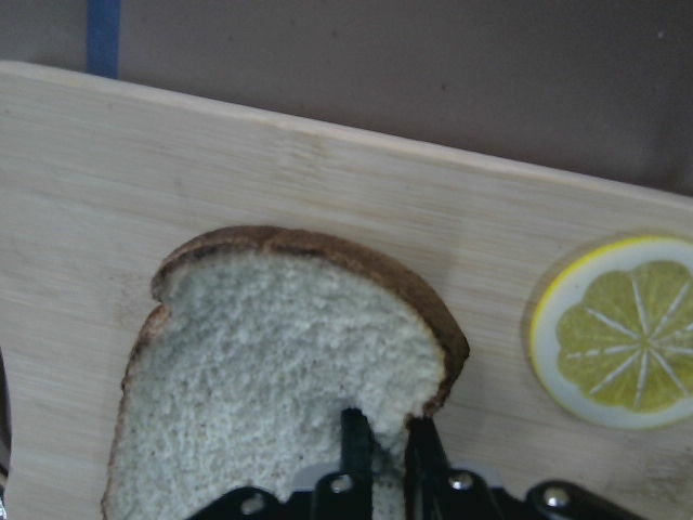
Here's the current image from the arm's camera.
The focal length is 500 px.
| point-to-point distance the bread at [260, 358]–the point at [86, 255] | 64 mm |
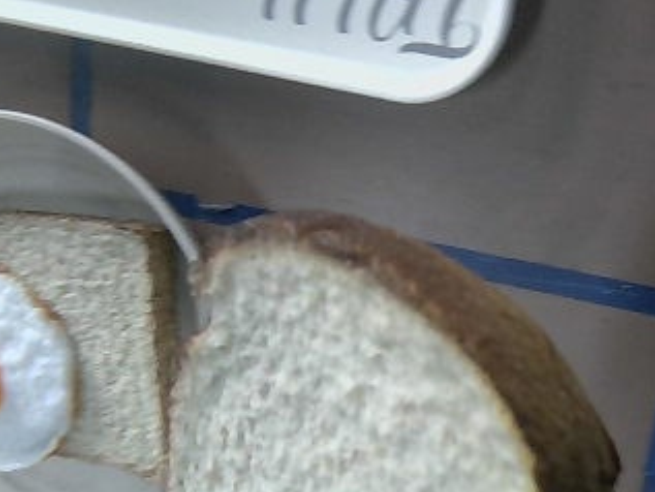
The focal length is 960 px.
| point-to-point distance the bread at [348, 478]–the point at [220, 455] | 35 mm |
